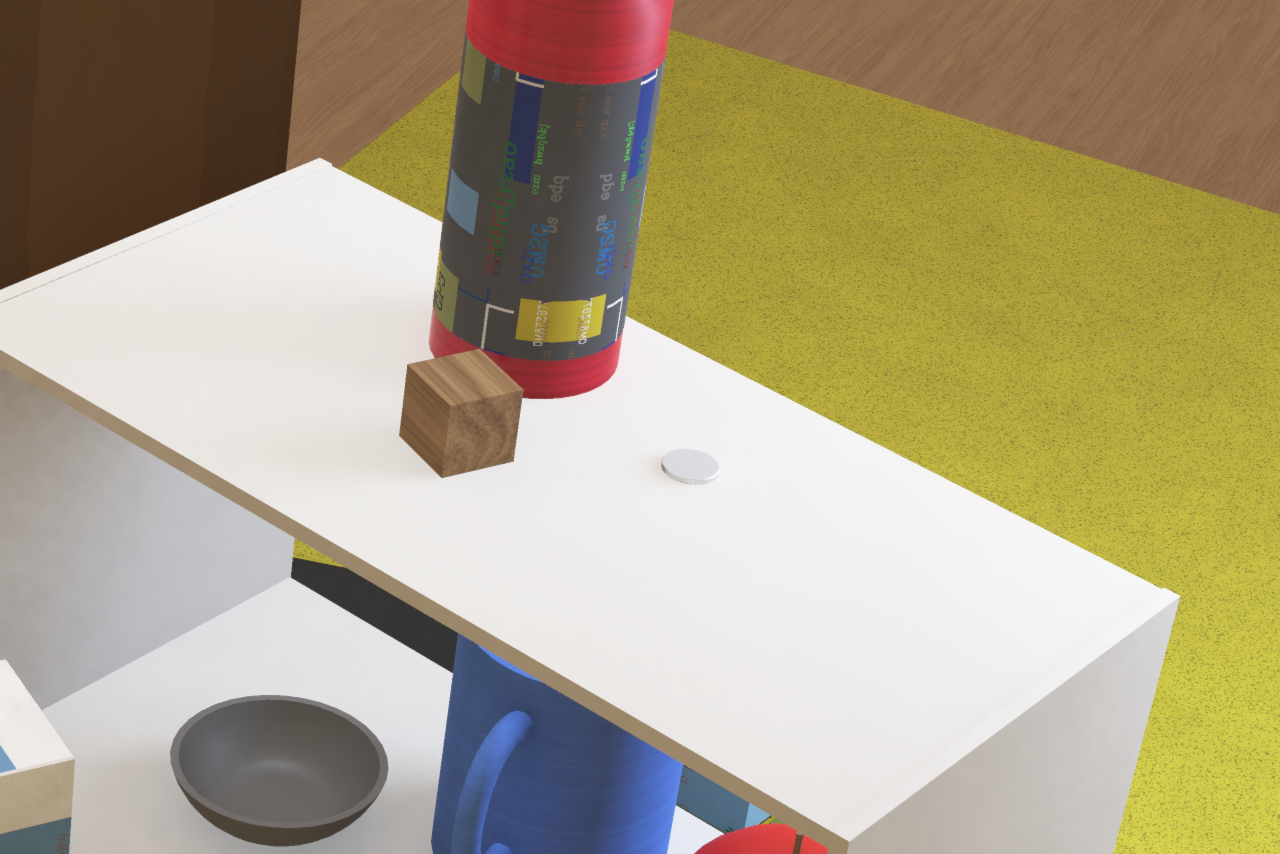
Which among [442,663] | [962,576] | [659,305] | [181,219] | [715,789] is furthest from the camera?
[659,305]

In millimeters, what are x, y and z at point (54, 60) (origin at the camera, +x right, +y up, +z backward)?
(-360, 225, -2122)

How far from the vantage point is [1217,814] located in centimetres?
164.2

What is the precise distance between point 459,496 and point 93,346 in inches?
5.56

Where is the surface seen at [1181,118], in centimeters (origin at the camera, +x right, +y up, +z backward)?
(62.3, 35.5, -396.6)

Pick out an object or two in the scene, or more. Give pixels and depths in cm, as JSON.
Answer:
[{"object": "block", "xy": [460, 413], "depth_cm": 109.1}, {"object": "coin", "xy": [690, 466], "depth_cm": 112.4}]

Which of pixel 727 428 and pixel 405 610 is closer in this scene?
pixel 727 428

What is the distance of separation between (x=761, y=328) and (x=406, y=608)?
1.547 ft

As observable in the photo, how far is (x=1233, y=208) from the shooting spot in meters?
2.203

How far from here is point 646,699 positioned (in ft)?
3.324

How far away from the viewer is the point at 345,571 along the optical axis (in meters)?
1.590

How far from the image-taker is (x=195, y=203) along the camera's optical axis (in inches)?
93.77

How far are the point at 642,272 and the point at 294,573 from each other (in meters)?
0.495

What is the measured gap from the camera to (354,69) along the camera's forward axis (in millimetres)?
3783

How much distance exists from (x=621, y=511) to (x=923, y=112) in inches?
47.34

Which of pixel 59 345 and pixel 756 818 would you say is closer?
pixel 59 345

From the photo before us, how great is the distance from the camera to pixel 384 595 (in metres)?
1.578

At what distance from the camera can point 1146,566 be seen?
1823mm
